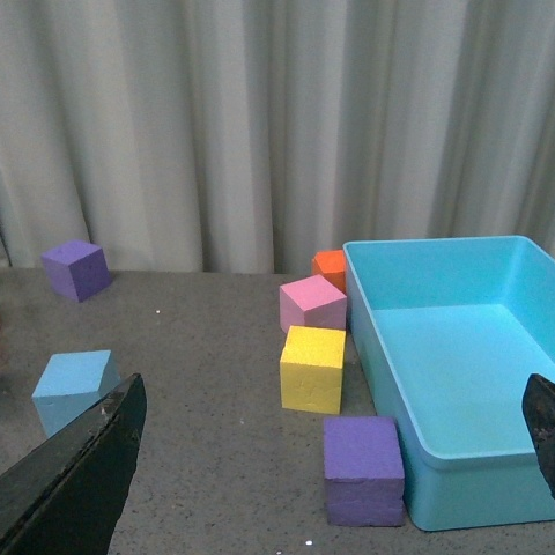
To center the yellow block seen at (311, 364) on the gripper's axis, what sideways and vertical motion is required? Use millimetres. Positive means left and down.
(-14, +212)
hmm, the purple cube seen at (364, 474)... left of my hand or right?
right
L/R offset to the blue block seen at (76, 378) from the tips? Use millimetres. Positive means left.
+199
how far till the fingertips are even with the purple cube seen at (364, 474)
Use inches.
5.6
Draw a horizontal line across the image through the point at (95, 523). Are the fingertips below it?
no
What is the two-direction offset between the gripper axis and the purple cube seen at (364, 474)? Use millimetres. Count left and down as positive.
(-48, +216)
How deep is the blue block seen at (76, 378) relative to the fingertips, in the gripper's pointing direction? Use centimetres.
24.0
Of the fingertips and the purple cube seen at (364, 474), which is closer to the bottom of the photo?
the purple cube seen at (364, 474)
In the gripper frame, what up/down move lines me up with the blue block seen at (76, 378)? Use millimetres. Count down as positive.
+213
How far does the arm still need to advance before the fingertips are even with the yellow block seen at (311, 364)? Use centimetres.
25.9
